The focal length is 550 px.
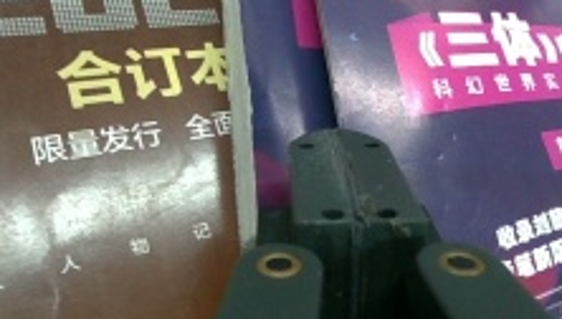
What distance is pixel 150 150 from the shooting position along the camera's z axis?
0.379ft

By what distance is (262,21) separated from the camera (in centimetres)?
11.4

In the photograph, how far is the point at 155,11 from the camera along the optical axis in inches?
5.06

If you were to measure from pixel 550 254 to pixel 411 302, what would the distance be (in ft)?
0.182

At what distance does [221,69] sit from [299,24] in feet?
0.082

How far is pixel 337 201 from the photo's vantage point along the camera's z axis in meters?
0.081

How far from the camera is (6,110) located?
0.354 ft

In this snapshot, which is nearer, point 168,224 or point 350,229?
point 350,229

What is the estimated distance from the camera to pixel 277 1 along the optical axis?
11.4 cm

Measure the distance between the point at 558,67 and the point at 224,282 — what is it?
0.345ft

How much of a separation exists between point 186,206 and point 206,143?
15 millimetres

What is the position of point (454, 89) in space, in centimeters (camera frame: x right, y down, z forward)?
(3.9, -1.5, 12.1)

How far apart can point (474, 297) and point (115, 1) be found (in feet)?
0.334

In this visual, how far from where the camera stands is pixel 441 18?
13.1cm

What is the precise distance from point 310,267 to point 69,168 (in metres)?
0.061

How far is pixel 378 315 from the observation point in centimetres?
7.8

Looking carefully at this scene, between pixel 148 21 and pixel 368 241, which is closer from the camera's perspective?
pixel 368 241

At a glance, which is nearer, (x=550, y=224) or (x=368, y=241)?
(x=368, y=241)

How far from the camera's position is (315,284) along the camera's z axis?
0.215ft

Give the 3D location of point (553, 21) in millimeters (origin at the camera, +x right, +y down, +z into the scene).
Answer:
(79, -40, 156)

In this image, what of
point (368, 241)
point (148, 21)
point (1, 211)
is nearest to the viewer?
point (368, 241)

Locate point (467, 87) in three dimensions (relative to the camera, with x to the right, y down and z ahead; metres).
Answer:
(0.042, -0.016, 0.123)

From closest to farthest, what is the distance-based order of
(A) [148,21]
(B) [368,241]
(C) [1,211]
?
1. (B) [368,241]
2. (C) [1,211]
3. (A) [148,21]
